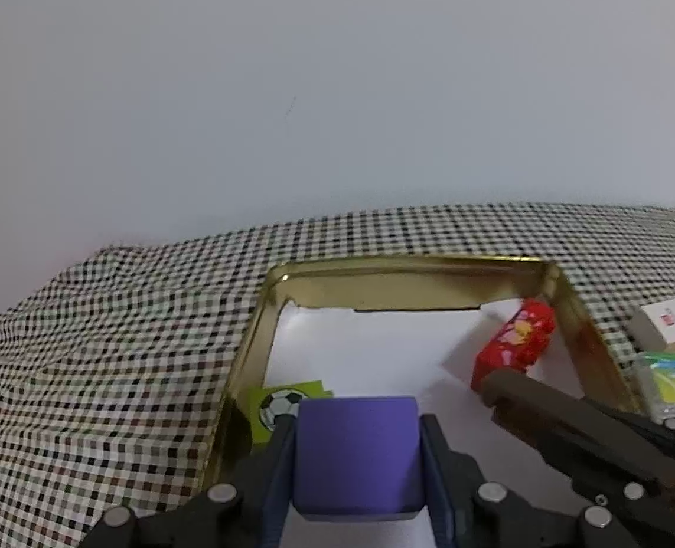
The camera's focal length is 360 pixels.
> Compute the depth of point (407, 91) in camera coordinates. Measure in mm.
Around 324 mm.
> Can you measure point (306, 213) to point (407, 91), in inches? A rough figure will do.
Around 7 in.
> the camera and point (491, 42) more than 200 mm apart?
Yes
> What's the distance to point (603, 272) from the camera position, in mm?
It's 266 mm away.
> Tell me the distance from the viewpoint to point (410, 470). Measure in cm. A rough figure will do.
It's about 9 cm away.
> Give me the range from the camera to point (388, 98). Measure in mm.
The depth is 330 mm.
